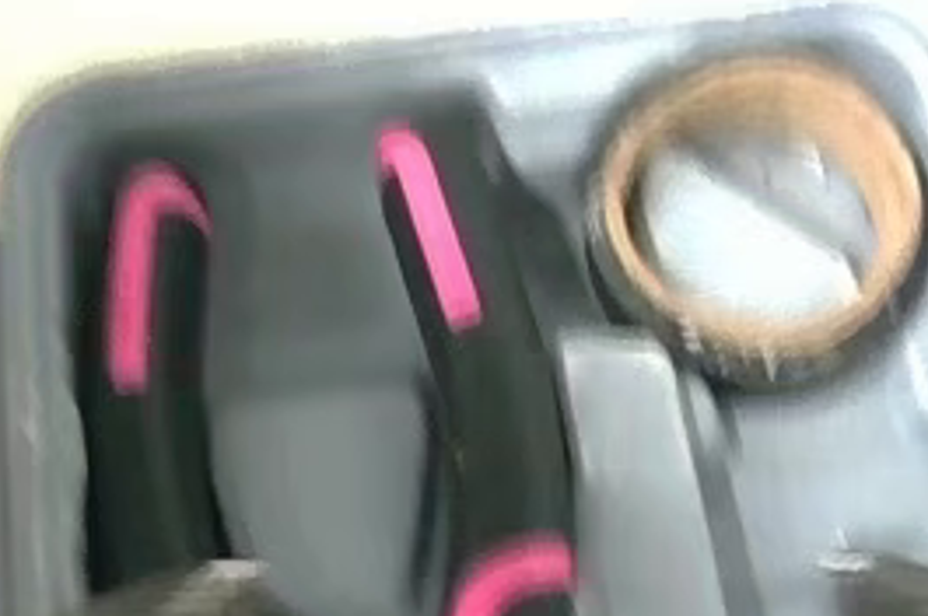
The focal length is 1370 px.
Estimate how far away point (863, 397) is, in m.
0.152
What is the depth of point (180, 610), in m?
0.090
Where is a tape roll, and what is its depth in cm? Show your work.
Pixel: (796, 99)
Edges: (593, 222), (922, 222)
Size in the image = 922 − 593 = 329 px
True size ≈ 3.8 cm
Distance = focal length × true size / size in the image = 1370 × 3.8 / 329 = 15.8 cm
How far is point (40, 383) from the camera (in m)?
0.147
